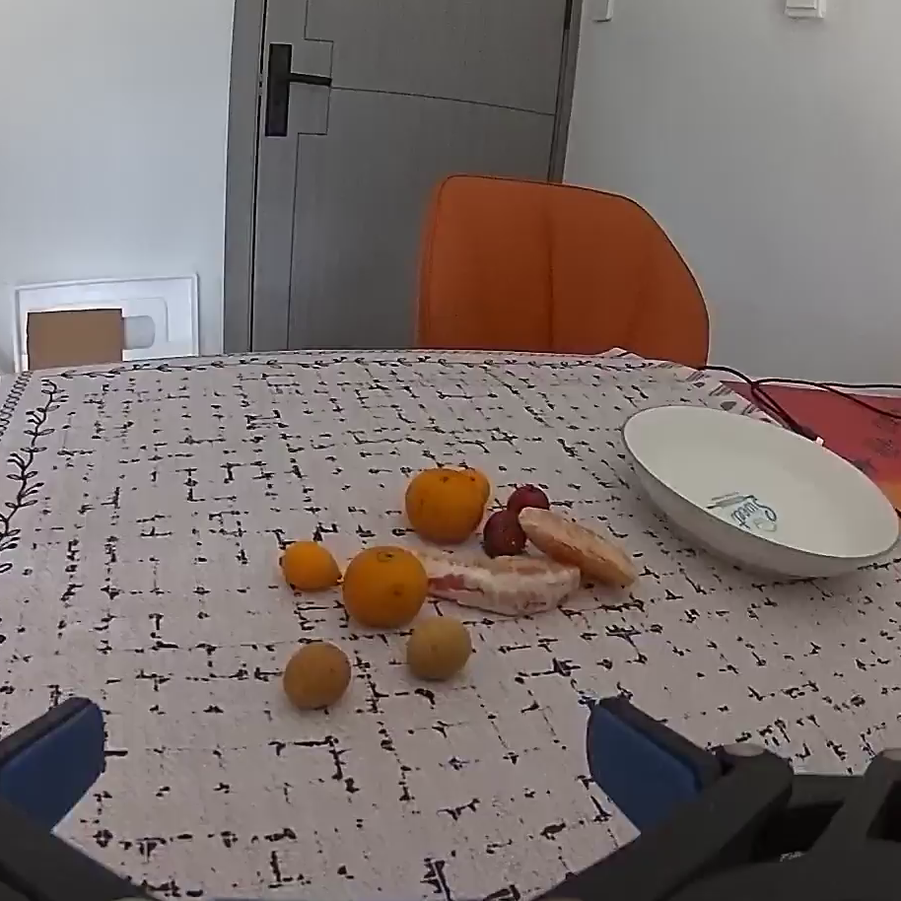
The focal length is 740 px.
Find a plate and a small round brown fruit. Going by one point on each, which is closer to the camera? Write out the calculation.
Plate: at (764, 497), depth ≈ 46.8 cm
Small round brown fruit: at (315, 679), depth ≈ 28.6 cm
Compare the depths: 28.6 < 46.8
Answer: small round brown fruit
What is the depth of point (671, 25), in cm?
121.8
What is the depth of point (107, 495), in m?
0.42
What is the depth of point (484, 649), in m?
0.33
